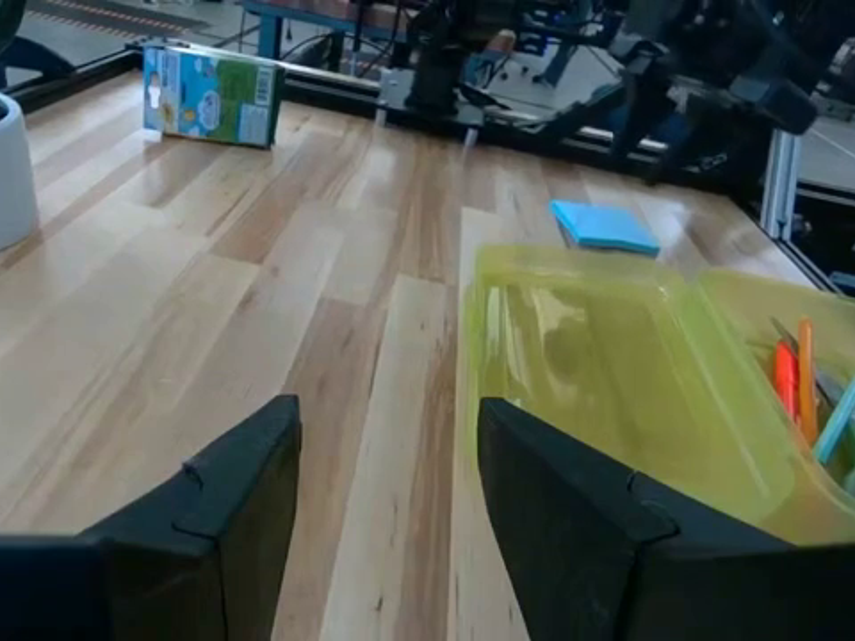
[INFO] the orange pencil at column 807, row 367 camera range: 34.3 centimetres
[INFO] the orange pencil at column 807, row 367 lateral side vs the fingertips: right
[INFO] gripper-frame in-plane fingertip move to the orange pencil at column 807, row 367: 26.7 centimetres to the right, 8.6 centimetres down
